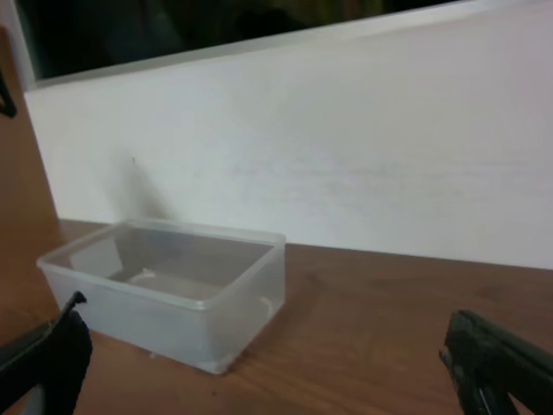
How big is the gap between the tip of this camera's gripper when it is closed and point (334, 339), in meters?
0.373

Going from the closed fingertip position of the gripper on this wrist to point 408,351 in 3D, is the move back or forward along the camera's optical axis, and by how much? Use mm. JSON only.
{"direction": "forward", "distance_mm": 316}

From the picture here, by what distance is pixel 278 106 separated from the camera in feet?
2.060

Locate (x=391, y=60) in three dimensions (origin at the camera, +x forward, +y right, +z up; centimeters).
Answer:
(52.9, 16.1, 20.7)

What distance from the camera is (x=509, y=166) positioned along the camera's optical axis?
51.4cm

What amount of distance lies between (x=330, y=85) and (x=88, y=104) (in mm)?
566

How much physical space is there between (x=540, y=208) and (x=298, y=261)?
0.356 meters

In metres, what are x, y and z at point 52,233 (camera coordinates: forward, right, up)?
(0.923, -0.567, -0.066)

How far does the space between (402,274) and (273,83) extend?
1.198ft

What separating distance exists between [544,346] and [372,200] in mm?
295

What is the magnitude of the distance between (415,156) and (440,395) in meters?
0.332

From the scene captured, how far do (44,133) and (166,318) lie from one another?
2.555ft

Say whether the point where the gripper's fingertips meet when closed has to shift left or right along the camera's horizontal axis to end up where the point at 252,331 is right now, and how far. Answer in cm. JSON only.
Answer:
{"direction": "left", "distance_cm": 2.5}

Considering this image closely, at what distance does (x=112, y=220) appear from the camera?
936 mm

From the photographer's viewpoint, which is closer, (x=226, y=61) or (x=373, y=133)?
(x=373, y=133)

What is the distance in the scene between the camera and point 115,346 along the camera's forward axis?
18.37 inches

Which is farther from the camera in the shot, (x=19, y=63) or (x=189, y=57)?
(x=19, y=63)

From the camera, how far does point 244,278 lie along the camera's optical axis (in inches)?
15.80

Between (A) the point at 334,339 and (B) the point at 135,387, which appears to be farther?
(A) the point at 334,339

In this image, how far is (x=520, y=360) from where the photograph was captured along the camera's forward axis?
0.235 feet

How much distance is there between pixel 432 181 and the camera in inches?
22.20

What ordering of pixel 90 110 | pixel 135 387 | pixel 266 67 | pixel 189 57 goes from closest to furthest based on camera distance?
pixel 135 387 < pixel 266 67 < pixel 189 57 < pixel 90 110

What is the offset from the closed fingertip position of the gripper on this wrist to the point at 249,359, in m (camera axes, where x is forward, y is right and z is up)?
(0.329, -0.027, -0.138)

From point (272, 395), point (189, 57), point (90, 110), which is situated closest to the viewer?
point (272, 395)

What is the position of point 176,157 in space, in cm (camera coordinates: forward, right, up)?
(76.3, -20.5, 10.3)

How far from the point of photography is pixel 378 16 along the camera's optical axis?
0.521m

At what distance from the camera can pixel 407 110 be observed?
1.785 ft
